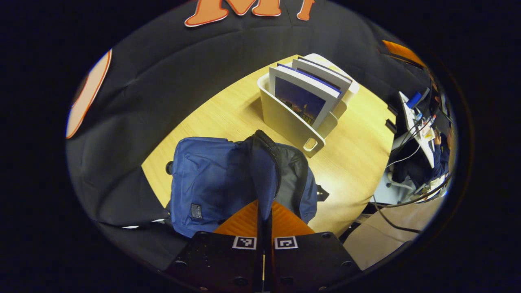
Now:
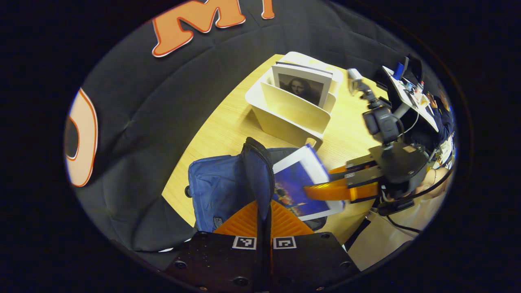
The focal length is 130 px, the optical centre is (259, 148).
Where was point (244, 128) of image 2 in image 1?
[245, 115]
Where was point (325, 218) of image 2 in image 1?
hidden
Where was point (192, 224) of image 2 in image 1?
[164, 205]
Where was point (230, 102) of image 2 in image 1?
[239, 88]
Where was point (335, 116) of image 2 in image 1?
[341, 124]
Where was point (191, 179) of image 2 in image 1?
[177, 156]
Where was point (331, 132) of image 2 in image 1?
[332, 140]
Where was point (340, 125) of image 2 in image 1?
[343, 135]
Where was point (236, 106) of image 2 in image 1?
[243, 92]
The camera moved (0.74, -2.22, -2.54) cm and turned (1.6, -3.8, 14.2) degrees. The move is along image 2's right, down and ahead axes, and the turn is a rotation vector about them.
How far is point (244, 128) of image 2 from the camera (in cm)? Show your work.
Match in image 1: (245, 115)
Lens distortion: too large to triangulate
Depth ≈ 51.2 cm
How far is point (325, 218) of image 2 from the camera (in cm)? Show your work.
Match in image 1: hidden, so can't triangulate
Depth ≈ 31.4 cm
